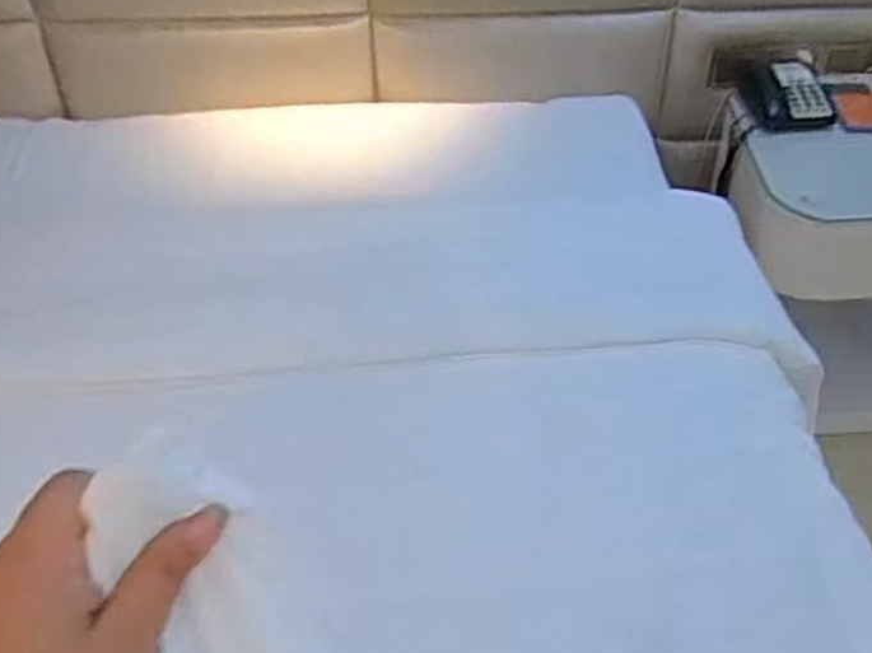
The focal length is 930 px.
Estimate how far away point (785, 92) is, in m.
1.60
